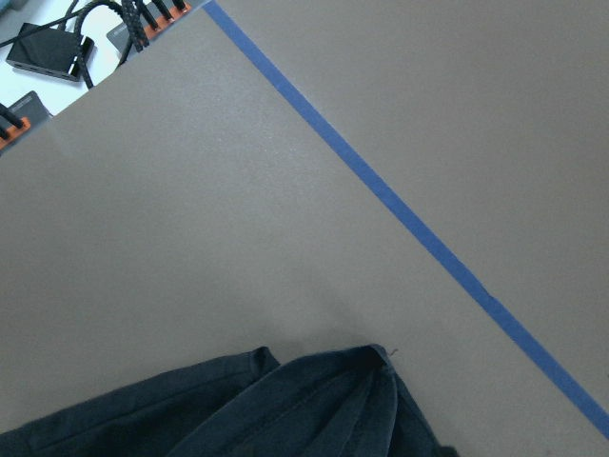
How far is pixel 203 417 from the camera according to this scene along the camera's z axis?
243 millimetres

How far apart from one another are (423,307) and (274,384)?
96 mm

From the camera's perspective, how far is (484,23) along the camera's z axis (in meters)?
0.30

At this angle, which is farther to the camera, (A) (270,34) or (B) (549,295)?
(A) (270,34)

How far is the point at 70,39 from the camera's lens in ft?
1.31

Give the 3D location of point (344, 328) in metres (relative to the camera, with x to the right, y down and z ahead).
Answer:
(0.023, 0.059, 0.257)

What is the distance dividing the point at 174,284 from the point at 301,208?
9.0cm

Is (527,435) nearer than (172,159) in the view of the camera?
Yes

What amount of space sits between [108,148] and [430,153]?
0.21 meters

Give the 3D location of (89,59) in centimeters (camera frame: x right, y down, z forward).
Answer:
(-19.9, -15.5, 40.6)

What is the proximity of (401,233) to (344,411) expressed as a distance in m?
0.11

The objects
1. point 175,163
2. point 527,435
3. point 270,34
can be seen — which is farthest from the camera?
point 270,34

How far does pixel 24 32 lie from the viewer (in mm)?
388

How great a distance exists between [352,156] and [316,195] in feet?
0.12

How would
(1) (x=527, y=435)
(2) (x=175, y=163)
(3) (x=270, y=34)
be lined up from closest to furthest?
(1) (x=527, y=435)
(2) (x=175, y=163)
(3) (x=270, y=34)

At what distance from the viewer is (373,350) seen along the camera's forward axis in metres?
0.25

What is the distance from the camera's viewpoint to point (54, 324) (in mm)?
264

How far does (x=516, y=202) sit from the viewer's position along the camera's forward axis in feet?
0.89

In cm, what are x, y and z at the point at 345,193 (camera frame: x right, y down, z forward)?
(2.5, -2.1, 27.7)

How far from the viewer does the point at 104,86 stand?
0.30 m

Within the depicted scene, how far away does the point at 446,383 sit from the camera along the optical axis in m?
0.25

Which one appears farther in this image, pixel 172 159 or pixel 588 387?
pixel 172 159

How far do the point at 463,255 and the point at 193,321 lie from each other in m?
0.17
